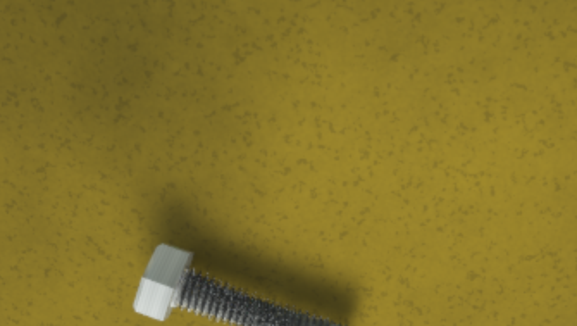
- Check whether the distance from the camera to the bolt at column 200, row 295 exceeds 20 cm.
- no
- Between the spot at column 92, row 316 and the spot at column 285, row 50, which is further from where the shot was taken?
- the spot at column 92, row 316
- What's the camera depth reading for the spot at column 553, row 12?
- 11.8 cm
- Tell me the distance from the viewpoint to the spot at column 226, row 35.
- 12.8 cm
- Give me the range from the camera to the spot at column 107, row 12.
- 13.0 cm
